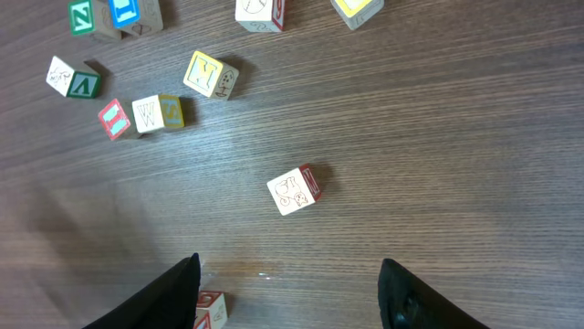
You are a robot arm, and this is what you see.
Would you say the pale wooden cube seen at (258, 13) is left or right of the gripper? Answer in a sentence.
To center on the pale wooden cube seen at (258, 13), the arm must translate left.
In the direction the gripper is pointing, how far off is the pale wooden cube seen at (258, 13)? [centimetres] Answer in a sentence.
The approach-axis offset between the TCP and the pale wooden cube seen at (258, 13) is 18.2 cm.
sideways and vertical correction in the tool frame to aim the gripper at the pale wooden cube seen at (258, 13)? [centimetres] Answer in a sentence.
In the gripper's own frame, pointing the fingers straight at the pale wooden cube seen at (258, 13) calls for a shift of 2.5 cm to the left and 8.2 cm up.
